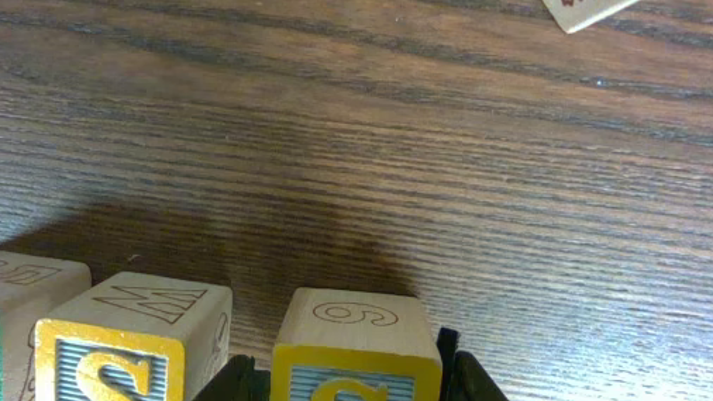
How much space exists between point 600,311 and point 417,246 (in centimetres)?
4.6

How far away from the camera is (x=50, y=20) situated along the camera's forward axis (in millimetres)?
104

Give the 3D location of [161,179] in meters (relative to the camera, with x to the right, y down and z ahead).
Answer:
(-0.048, -0.005, 0.108)

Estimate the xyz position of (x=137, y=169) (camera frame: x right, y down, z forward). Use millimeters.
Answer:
(-53, -8, 108)

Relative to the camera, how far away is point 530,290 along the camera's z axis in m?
0.110

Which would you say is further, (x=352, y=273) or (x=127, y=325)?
(x=352, y=273)

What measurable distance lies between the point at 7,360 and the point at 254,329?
0.171ft

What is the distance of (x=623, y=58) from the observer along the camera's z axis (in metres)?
0.103

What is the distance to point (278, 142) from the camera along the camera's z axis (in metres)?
0.107

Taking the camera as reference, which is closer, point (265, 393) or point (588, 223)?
point (265, 393)

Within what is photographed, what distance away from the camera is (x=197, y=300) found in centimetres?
10.0

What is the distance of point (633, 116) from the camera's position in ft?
0.342

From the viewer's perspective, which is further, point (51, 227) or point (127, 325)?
point (51, 227)

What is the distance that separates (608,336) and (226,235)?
0.095m

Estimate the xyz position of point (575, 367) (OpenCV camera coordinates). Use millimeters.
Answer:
(53, 41, 113)

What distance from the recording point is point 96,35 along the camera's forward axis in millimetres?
104

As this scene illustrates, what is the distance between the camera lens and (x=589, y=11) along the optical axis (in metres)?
0.089

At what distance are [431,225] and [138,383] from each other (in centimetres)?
7.1

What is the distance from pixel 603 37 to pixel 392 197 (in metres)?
0.056

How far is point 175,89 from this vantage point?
10.5cm

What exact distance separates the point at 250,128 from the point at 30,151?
0.056 m
